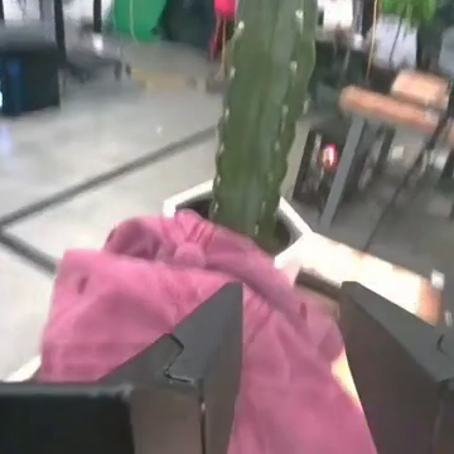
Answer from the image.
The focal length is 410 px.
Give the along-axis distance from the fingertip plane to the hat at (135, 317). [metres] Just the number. 0.051
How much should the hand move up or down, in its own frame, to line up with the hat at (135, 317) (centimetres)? down: 3.6
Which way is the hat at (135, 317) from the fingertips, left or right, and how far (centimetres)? left: 6.1
